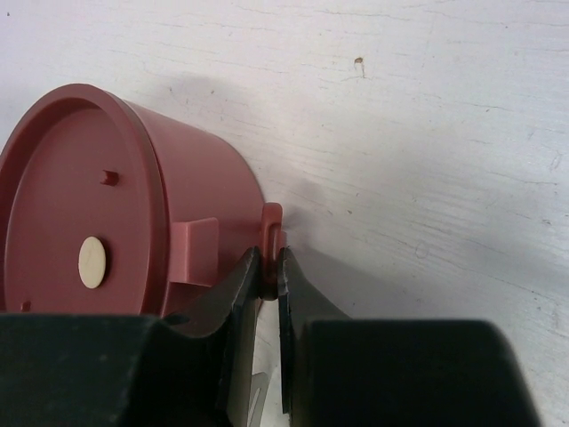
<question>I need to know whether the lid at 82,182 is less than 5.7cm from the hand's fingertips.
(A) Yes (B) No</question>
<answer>(B)</answer>
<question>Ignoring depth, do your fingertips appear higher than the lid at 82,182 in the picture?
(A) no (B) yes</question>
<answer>(A)</answer>
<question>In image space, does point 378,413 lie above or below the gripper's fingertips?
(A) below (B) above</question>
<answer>(A)</answer>
